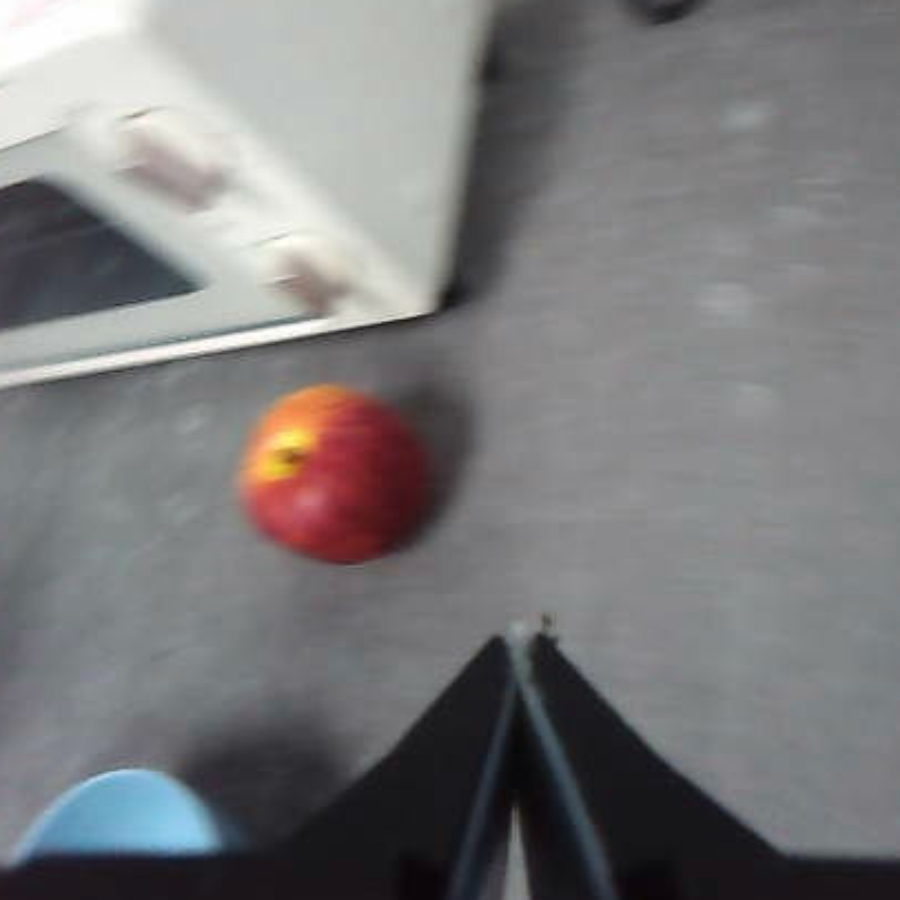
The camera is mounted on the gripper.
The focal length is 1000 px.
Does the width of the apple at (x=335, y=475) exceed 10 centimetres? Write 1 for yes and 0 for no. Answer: 0
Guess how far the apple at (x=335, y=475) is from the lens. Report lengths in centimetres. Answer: Close to 39.0 centimetres.
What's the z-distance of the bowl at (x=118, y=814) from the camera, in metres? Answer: About 0.407 metres.
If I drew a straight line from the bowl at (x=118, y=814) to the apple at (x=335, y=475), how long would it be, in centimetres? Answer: Around 16.6 centimetres, point to point.
